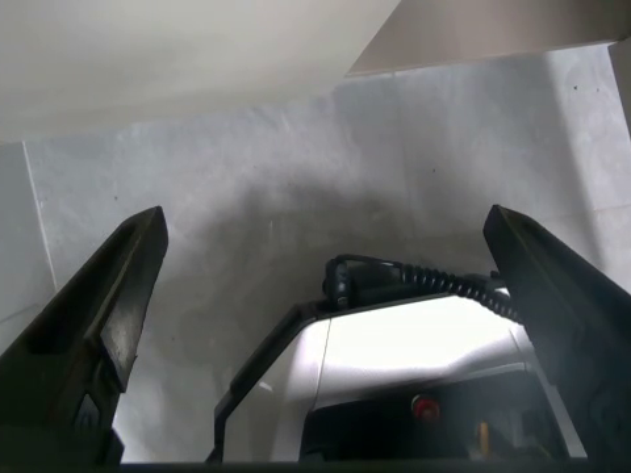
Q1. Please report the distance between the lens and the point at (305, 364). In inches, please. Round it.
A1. ~18 in

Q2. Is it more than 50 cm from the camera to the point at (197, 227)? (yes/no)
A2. Yes

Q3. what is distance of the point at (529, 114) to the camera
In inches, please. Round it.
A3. ~27 in

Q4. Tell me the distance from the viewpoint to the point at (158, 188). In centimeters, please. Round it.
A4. ~62 cm

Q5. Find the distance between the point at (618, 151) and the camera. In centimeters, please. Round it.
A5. ~71 cm

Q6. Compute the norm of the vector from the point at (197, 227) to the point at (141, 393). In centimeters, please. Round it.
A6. ~29 cm

